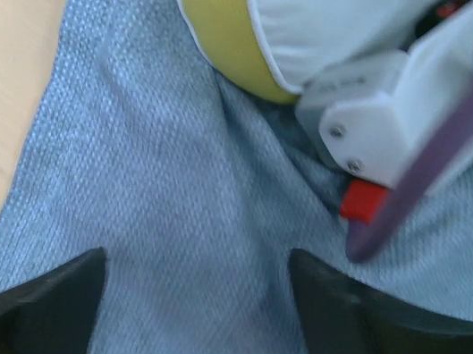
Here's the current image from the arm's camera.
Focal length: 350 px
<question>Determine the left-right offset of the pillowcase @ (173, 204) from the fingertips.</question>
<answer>Left: 11 mm</answer>
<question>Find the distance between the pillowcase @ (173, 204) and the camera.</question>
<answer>158 mm</answer>
